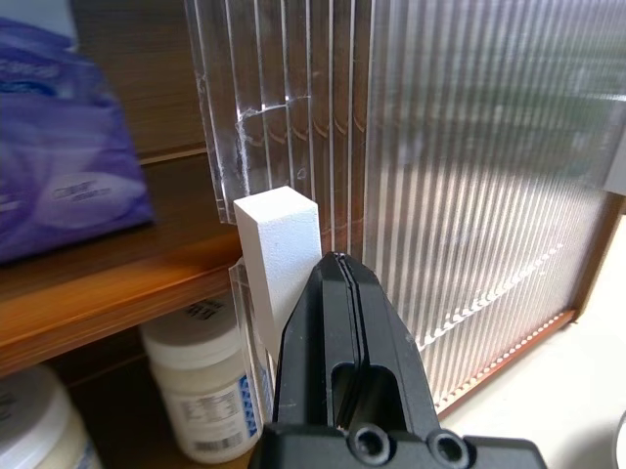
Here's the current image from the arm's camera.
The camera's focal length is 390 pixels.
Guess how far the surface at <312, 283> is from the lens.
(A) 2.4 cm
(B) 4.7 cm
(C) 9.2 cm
(C) 9.2 cm
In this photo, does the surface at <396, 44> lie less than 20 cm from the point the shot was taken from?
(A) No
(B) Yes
(B) Yes
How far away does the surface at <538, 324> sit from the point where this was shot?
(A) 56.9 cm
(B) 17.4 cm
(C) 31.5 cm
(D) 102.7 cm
(C) 31.5 cm
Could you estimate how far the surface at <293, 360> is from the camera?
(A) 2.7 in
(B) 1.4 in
(A) 2.7 in
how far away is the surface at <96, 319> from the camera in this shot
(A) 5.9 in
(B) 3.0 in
(A) 5.9 in
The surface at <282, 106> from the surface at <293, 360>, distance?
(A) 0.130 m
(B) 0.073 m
(B) 0.073 m
